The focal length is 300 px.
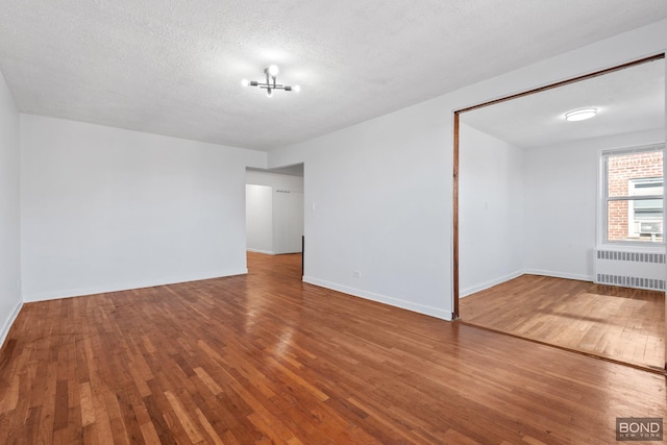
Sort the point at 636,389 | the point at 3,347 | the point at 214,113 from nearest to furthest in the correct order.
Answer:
the point at 636,389 → the point at 3,347 → the point at 214,113

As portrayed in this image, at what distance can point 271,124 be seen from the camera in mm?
4777

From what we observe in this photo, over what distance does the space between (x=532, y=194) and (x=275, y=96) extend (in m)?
5.74

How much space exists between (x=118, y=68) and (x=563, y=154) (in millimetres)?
7365

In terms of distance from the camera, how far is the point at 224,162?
624 centimetres

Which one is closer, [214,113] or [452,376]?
[452,376]

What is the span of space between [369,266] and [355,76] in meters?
2.63

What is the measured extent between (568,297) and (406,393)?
3927 mm

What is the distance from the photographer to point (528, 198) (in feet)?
21.1

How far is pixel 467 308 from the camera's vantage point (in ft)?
13.0

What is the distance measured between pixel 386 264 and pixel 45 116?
548 cm

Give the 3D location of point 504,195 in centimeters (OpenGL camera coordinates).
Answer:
(329, 52, -571)

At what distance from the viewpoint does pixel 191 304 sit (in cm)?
418

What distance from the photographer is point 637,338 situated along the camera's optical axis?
296 cm

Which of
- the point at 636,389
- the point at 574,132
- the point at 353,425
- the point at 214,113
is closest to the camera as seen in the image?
the point at 353,425

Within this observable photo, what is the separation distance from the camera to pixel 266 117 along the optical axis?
443cm

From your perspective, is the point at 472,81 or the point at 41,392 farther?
the point at 472,81

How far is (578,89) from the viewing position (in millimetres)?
3457

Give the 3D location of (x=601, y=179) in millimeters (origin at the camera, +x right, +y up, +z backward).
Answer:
(5000, 796, -5543)

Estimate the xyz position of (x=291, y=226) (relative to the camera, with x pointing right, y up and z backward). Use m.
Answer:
(-1.44, -0.14, -10.16)

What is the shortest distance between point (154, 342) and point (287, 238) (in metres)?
7.17

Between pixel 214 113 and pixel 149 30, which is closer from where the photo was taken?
pixel 149 30

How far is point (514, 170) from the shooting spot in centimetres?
605
